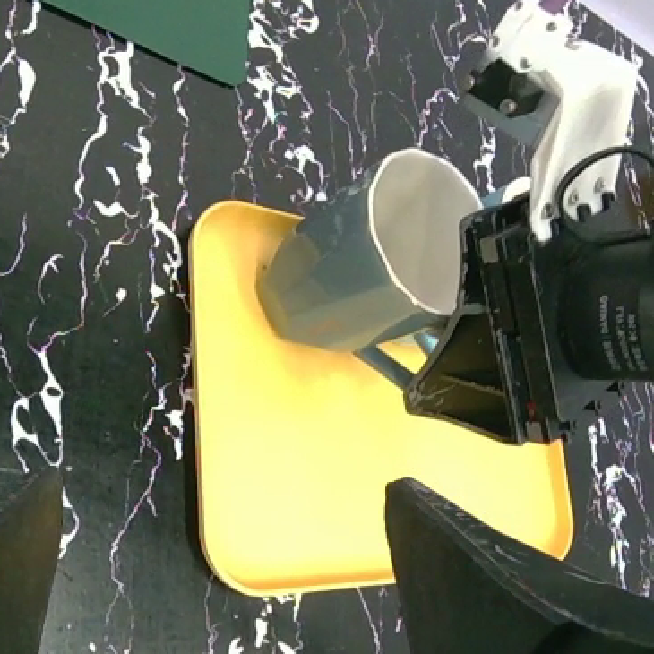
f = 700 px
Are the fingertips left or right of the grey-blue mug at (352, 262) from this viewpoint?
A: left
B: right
A
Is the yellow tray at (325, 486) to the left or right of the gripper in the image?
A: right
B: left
A
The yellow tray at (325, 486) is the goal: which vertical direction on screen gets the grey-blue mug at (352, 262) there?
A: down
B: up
A
